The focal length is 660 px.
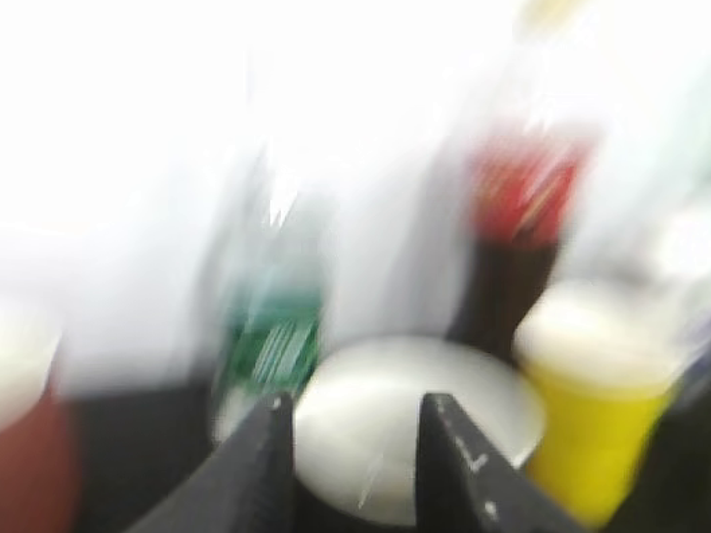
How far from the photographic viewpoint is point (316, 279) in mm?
349

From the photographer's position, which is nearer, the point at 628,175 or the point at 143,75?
the point at 143,75

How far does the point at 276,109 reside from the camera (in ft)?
1.275

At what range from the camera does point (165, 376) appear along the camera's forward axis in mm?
426

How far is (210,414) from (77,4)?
0.234 metres

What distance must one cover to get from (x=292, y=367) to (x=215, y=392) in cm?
4.9

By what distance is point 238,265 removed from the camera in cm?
33.2

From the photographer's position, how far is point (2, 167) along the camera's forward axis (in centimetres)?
34.8

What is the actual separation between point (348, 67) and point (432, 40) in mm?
55

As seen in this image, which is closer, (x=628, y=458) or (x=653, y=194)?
(x=628, y=458)

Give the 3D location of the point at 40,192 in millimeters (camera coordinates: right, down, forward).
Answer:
(-172, -40, 360)

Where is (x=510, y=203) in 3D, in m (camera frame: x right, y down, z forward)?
(0.085, -0.035, 0.366)

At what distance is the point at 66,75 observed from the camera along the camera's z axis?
0.343 meters

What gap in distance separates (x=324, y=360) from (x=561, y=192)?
199 millimetres

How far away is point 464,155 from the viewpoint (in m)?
0.443

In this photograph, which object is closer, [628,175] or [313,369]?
[313,369]

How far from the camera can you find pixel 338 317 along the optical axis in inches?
17.98

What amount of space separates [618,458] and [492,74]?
0.797 ft

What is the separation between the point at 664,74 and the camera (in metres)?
0.474

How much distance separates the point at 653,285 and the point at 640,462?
104 mm

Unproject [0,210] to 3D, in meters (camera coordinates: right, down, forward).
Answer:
(-0.192, -0.031, 0.356)
